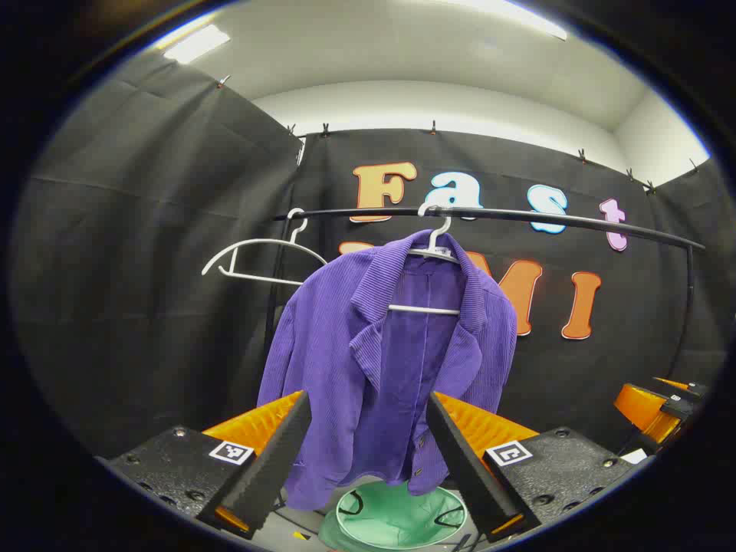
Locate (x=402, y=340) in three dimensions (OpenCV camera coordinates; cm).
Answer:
(5.8, 12.2, 39.2)

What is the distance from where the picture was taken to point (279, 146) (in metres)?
1.02

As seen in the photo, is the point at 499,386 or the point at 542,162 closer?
the point at 499,386

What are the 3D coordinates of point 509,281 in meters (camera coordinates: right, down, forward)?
(0.503, 0.022, 0.770)

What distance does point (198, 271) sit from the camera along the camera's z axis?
0.68 m

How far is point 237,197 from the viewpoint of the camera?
824 millimetres

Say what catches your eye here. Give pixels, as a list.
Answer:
- round green laundry hamper (399, 520)
- white plastic hanger (432, 252)
- purple corduroy jacket (381, 361)

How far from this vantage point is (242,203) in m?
0.85

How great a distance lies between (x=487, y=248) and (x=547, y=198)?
389mm

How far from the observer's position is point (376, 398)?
0.36 m

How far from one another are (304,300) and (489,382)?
344 millimetres

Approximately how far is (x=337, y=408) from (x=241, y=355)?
692 millimetres

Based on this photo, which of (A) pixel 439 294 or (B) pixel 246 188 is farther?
(B) pixel 246 188

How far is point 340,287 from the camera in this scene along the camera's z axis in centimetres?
34.2

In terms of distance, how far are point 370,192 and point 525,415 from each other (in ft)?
4.21

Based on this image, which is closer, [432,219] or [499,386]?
[499,386]

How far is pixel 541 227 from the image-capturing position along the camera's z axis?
760 mm

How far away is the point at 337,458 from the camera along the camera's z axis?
0.32 m
